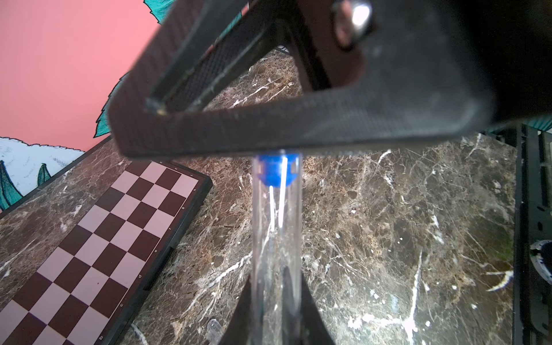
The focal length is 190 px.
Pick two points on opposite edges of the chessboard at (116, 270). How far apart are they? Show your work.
True span ≈ 14.7 cm
Edges: (70, 230), (146, 296)
Span in pixels = √((146 − 70)² + (296 − 230)²) = 101 px
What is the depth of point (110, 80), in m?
0.399
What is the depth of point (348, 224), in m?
0.322
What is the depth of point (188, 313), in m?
0.259
